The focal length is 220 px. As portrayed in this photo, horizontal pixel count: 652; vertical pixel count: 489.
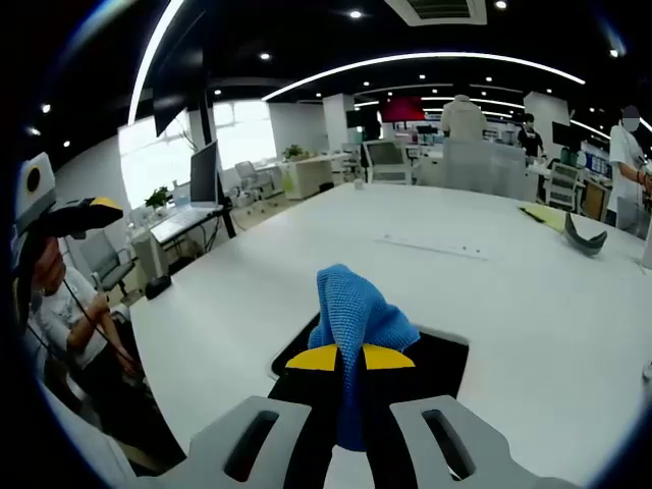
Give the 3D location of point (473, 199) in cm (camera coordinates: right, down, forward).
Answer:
(55.7, -21.1, 75.1)

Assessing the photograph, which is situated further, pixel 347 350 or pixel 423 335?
pixel 423 335

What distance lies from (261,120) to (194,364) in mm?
5901

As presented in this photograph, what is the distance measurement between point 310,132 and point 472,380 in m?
6.812

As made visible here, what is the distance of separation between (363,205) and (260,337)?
625 mm

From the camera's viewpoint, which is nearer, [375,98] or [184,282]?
[184,282]

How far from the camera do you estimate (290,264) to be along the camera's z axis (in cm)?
48.3

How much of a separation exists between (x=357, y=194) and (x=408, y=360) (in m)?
0.931

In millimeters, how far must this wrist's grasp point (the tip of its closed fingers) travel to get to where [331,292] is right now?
33

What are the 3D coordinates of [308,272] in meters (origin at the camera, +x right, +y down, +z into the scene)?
(-0.064, 0.047, 0.445)

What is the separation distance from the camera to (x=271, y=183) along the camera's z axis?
14.315 ft

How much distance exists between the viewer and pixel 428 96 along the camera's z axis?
5019 millimetres

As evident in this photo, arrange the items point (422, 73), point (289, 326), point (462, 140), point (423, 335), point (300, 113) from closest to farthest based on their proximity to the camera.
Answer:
1. point (423, 335)
2. point (289, 326)
3. point (462, 140)
4. point (422, 73)
5. point (300, 113)

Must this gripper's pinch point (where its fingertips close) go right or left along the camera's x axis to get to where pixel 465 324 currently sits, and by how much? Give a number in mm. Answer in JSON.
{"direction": "right", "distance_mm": 175}

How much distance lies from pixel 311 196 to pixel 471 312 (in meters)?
4.017

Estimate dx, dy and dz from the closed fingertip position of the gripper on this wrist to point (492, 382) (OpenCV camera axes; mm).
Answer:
(175, 106, 46)

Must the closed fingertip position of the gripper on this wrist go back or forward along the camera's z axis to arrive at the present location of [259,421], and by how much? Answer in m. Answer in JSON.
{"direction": "back", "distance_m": 0.080}

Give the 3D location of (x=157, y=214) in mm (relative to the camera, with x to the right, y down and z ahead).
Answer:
(-1708, -334, 1467)

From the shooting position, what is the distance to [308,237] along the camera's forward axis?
602mm

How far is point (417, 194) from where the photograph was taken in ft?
2.856

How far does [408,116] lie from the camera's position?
239.5 centimetres

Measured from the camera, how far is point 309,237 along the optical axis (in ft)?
1.973

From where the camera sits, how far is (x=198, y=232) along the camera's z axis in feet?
7.846

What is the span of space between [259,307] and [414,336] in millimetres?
315

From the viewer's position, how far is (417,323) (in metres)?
0.288

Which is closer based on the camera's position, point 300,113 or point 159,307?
point 159,307

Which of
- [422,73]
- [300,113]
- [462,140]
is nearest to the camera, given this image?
[462,140]
